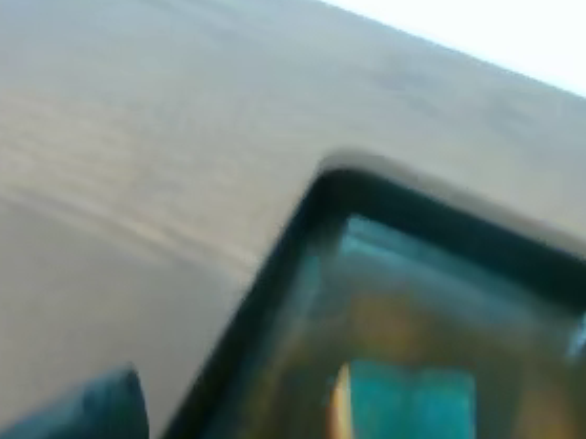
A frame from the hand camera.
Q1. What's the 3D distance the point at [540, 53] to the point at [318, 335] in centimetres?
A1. 37.3 cm

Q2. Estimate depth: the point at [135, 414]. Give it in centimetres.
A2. 10.4 cm

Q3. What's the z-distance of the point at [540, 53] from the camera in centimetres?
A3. 56.0 cm

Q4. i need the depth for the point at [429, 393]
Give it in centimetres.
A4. 26.4 cm

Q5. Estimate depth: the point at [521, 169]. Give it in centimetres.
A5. 45.4 cm

